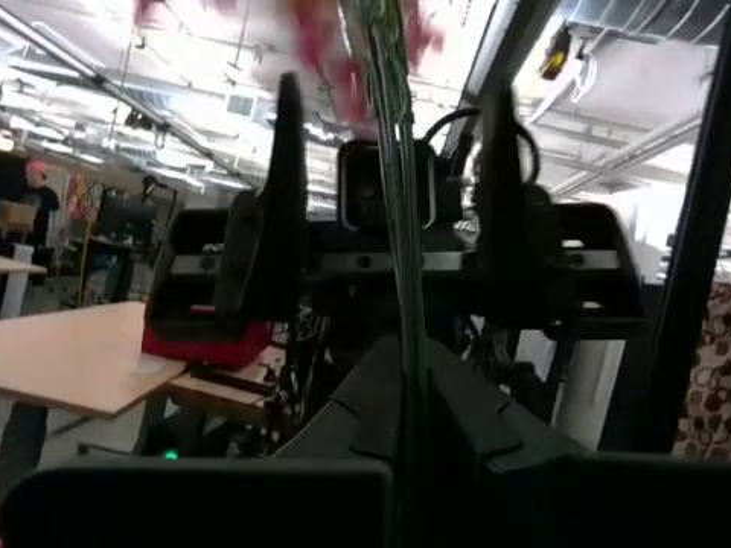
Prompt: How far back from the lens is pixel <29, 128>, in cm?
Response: roughly 455.9 cm

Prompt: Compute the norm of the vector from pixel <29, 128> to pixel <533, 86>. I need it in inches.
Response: roughly 174.8 in

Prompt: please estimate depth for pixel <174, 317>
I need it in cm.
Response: roughly 18.8 cm

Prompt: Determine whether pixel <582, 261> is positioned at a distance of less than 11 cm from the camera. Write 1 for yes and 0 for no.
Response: 0

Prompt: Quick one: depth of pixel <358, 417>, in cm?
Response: roughly 6.9 cm

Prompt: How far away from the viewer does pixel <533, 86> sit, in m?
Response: roughly 3.237 m

